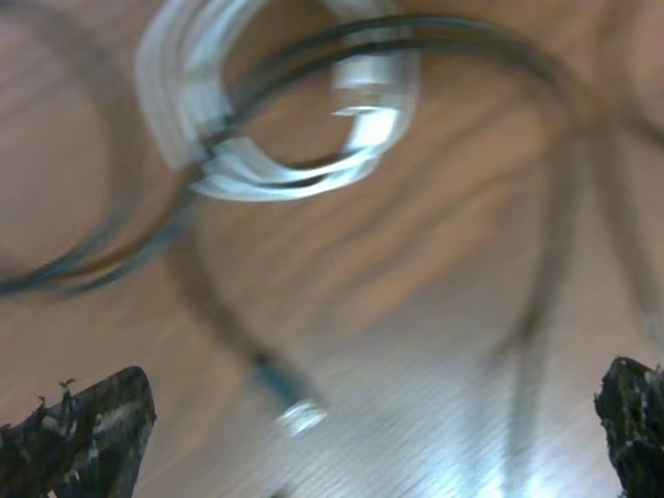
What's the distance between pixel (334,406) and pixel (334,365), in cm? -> 2.1 centimetres
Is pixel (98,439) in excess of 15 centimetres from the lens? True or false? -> False
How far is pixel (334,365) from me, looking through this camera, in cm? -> 23.5 centimetres
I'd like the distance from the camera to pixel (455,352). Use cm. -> 22.5 centimetres
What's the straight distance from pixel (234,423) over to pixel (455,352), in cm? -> 12.3 centimetres
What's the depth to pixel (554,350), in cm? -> 21.9 centimetres
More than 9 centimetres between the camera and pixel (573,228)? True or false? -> True
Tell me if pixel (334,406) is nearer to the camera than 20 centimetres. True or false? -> False
